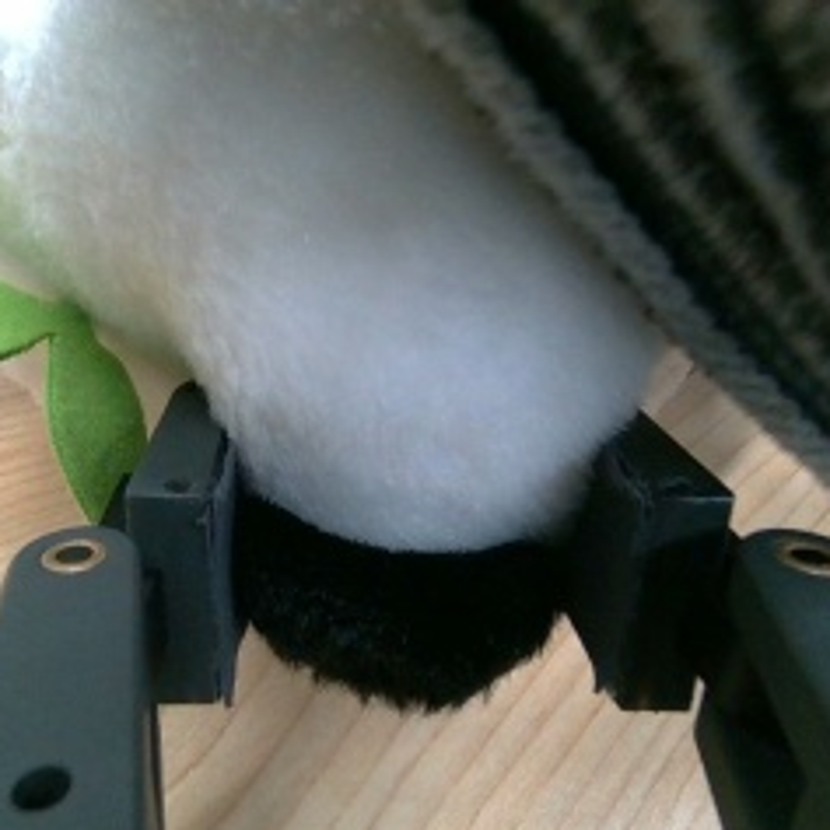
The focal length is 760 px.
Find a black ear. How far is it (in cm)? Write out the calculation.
Pixel: (404, 625)
Endpoints: (377, 695), (401, 553)
Apparent size = √((401 - 377)² + (695 - 553)²) = 144 px
True size ≈ 1.6 cm
Depth = focal length × true size / apparent size = 760 × 1.6 / 144 = 8.4 cm
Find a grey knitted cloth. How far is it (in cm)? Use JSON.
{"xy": [775, 239], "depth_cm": 6.4}
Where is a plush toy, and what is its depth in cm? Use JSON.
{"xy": [225, 176], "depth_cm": 8.7}
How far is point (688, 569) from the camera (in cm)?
7.4
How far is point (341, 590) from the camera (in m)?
0.085
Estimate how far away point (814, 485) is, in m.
0.204
